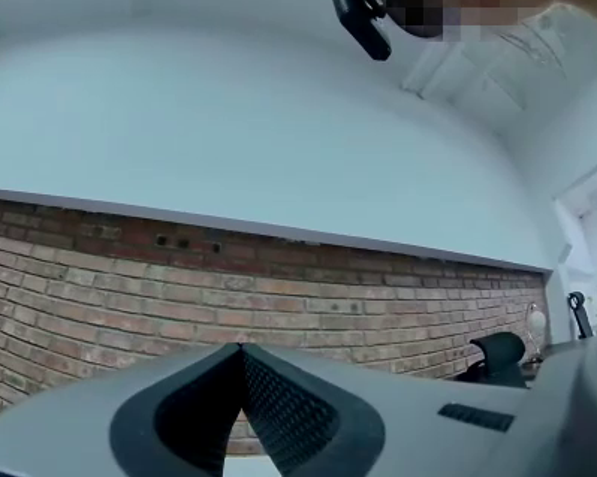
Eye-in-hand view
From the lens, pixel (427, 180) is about 1.22 meters away.
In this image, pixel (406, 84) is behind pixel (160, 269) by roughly 0.96 meters.
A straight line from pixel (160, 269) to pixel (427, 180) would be 1.39 meters long.
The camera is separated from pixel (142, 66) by 0.83 meters.
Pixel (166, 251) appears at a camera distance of 0.70 meters.
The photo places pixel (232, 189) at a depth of 0.74 meters.
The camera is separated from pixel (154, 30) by 0.99 meters.
